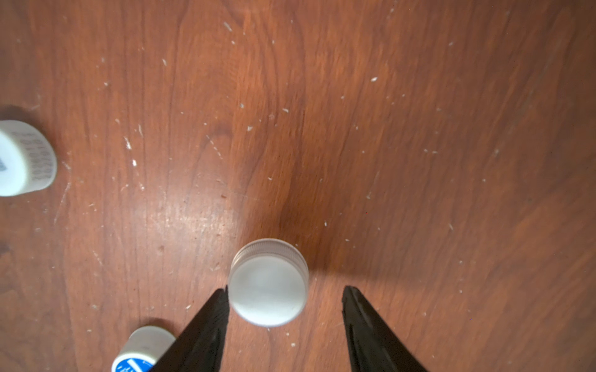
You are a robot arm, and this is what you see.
My fingers reach the blue cap @ (142, 348) once I move 0.08m to the left, 0.04m down and 0.00m forward.
Aligning the claw with the wider white cap @ (268, 283) in the tool frame takes 0.01m to the left and 0.01m up.
